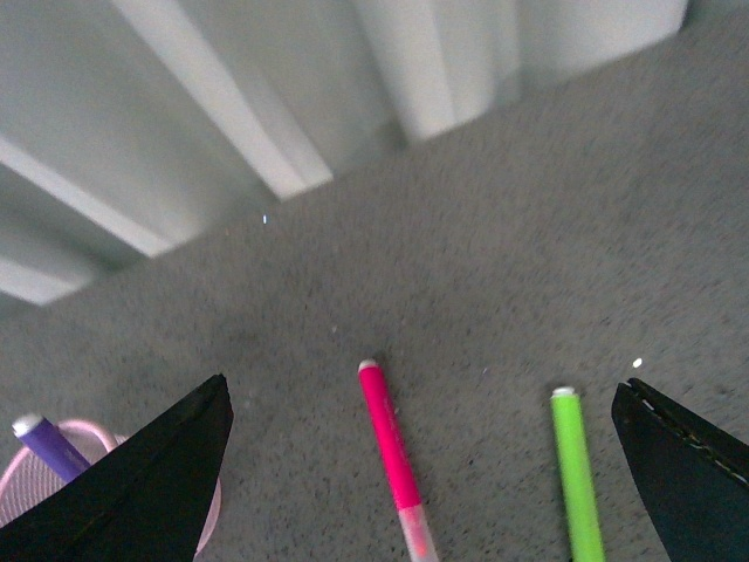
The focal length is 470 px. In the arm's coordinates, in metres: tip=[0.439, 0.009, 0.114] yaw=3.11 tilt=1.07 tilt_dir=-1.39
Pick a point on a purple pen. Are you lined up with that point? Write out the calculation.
Purple pen: at (38, 433)
Spot straight below the gripper: (513, 489)
Error right in the image ≈ -0.245 m
Error up in the image ≈ 0.022 m
Image right, in the arm's axes = (cos(yaw), sin(yaw)) = (cos(3.11), sin(3.11)) = (-1.000, 0.032)
Image up, in the arm's axes = (-sin(yaw), cos(yaw)) = (-0.032, -1.000)
Move = error right × image right + error up × image up = -0.245 × (-1.000, 0.032) + 0.022 × (-0.032, -1.000) = (0.244, -0.030) m
Target = tip + move = (0.439, 0.009) + (0.244, -0.030) = (0.683, -0.021) m
Length of the move = √(0.244² + (-0.030)²) = 0.246 m
Lined up (within 0.02 m)? 0.246 ≥ 0.02, so no
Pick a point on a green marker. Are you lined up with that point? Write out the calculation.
Green marker: at (586, 539)
Spot straight below the gripper: (513, 489)
Error right in the image ≈ 0.035 m
Error up in the image ≈ -0.027 m
Image right, in the arm's axes = (cos(yaw), sin(yaw)) = (cos(3.11), sin(3.11)) = (-1.000, 0.032)
Image up, in the arm's axes = (-sin(yaw), cos(yaw)) = (-0.032, -1.000)
Move = error right × image right + error up × image up = 0.035 × (-1.000, 0.032) + (-0.027) × (-0.032, -1.000) = (-0.034, 0.028) m
Target = tip + move = (0.439, 0.009) + (-0.034, 0.028) = (0.405, 0.037) m
Length of the move = √((-0.034)² + 0.028²) = 0.044 m
Lined up (within 0.02 m)? 0.044 ≥ 0.02, so no
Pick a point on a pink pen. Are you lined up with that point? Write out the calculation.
Pink pen: at (399, 473)
Spot straight below the gripper: (513, 489)
Error right in the image ≈ -0.065 m
Error up in the image ≈ 0.009 m
Image right, in the arm's axes = (cos(yaw), sin(yaw)) = (cos(3.11), sin(3.11)) = (-1.000, 0.032)
Image up, in the arm's axes = (-sin(yaw), cos(yaw)) = (-0.032, -1.000)
Move = error right × image right + error up × image up = -0.065 × (-1.000, 0.032) + 0.009 × (-0.032, -1.000) = (0.065, -0.011) m
Target = tip + move = (0.439, 0.009) + (0.065, -0.011) = (0.504, -0.002) m
Length of the move = √(0.065² + (-0.011)²) = 0.066 m
Lined up (within 0.02 m)? 0.066 ≥ 0.02, so no
